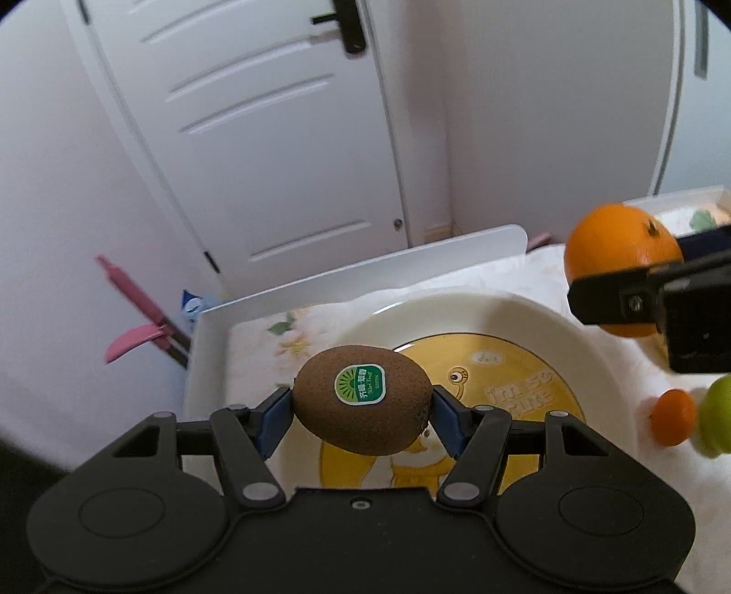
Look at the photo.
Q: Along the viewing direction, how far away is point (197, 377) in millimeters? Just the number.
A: 214
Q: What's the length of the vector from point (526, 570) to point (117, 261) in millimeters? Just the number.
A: 986
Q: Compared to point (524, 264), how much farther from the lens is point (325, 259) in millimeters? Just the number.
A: 1088
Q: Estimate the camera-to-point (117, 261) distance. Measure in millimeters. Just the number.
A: 730
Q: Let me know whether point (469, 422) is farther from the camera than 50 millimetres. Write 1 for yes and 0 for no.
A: 1
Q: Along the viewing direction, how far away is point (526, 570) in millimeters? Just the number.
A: 38
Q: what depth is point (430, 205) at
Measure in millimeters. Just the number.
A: 1243
